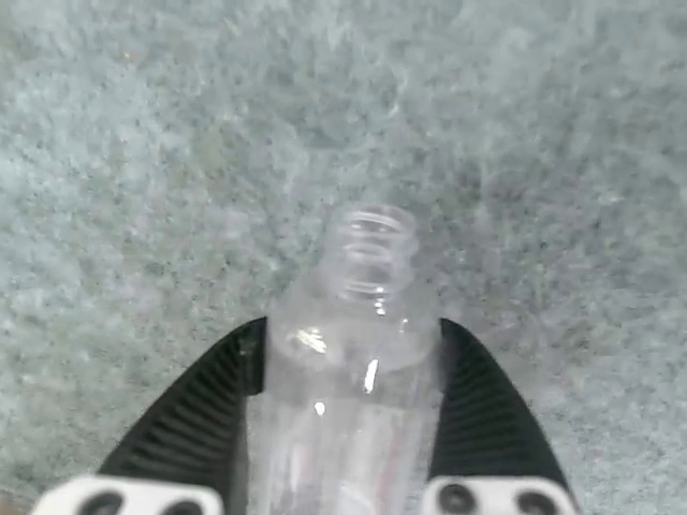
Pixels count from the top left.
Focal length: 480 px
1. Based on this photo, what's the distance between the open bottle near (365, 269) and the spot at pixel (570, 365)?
Straight line: 6.9cm.
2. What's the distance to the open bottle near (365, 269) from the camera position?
12.2cm from the camera.
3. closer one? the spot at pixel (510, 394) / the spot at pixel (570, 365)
The nearer one is the spot at pixel (510, 394).
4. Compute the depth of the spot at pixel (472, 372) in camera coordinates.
About 11.1cm.
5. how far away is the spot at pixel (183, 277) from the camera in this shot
Roughly 13.8cm.
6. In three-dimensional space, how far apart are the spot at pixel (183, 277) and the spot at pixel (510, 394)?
~9.2cm
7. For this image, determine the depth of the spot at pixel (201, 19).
That's 10.8cm.
